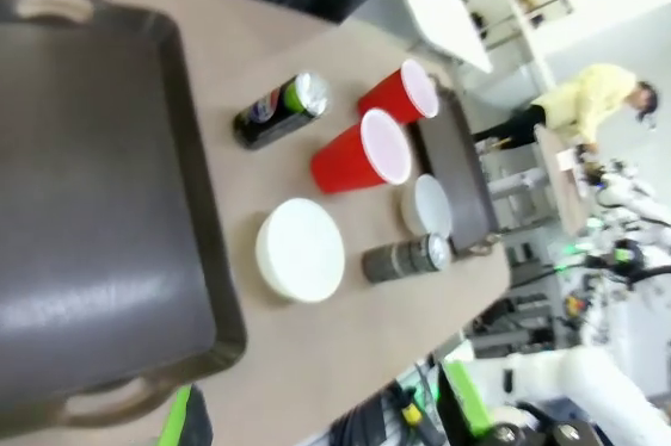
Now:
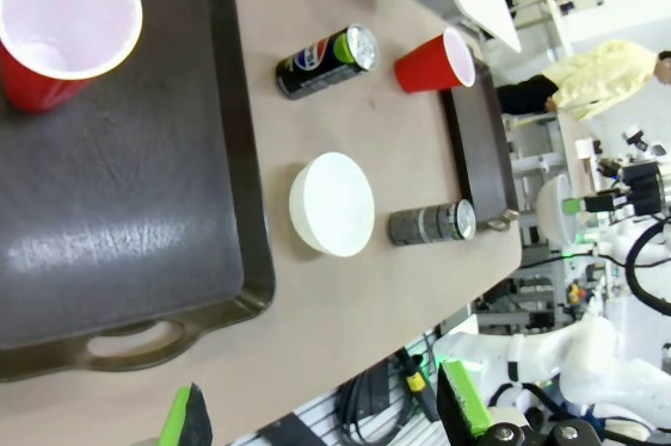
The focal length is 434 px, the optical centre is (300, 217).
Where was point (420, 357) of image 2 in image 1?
[414, 388]
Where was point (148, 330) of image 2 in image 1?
[124, 387]
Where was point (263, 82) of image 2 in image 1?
[221, 137]
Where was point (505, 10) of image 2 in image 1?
[473, 32]
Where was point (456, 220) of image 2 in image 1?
[428, 253]
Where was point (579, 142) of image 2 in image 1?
[560, 154]
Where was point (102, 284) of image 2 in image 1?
[74, 346]
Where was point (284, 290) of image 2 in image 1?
[257, 340]
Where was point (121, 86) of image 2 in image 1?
[79, 153]
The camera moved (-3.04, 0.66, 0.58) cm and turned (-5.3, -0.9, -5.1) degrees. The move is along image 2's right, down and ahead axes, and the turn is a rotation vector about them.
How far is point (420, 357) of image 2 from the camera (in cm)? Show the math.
Match in image 1: (414, 388)
Lens distortion: too large to triangulate
Depth ~ 82.0 cm
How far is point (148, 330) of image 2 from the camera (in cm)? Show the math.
Match in image 1: (124, 387)
Lens distortion: too large to triangulate
Depth ~ 33.7 cm
